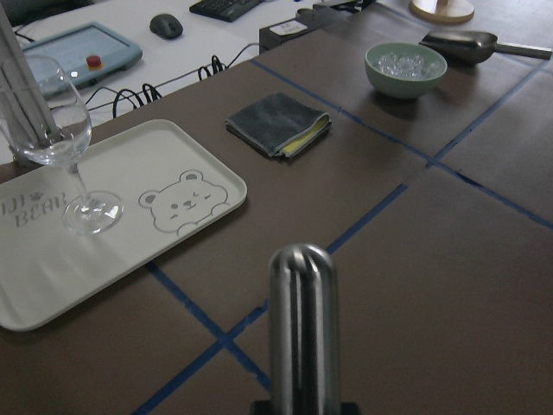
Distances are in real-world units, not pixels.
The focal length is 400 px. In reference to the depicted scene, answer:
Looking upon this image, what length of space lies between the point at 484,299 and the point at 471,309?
0.075ft

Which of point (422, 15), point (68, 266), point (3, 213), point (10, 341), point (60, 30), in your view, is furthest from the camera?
point (60, 30)

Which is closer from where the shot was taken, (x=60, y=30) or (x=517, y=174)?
(x=517, y=174)

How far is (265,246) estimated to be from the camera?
1.550 feet

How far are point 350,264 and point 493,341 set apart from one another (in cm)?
16.3

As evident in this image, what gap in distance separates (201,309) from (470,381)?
0.889 feet

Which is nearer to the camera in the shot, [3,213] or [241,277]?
[241,277]

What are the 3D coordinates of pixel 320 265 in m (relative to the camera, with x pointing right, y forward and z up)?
(0.012, 0.113, -0.016)

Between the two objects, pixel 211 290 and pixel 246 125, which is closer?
pixel 211 290

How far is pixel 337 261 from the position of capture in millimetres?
463

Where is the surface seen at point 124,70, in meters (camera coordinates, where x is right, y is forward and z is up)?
(-0.353, 0.933, 0.324)

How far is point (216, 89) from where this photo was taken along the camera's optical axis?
0.690 metres

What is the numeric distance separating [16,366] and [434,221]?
481 mm

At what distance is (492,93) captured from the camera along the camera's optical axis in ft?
2.336

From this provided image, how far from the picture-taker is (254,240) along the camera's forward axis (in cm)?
47.8

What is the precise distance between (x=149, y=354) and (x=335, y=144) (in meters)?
0.382

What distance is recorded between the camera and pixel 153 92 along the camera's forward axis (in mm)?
712

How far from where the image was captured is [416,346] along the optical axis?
0.401 m

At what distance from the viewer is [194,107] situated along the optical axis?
65.3 cm

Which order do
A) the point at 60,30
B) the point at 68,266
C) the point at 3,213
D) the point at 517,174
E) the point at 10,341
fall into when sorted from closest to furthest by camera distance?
the point at 10,341
the point at 68,266
the point at 3,213
the point at 517,174
the point at 60,30

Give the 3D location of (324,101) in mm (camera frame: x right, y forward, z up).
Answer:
(80, 677, 182)

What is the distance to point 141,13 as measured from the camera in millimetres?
1158

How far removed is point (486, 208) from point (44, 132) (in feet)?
1.705
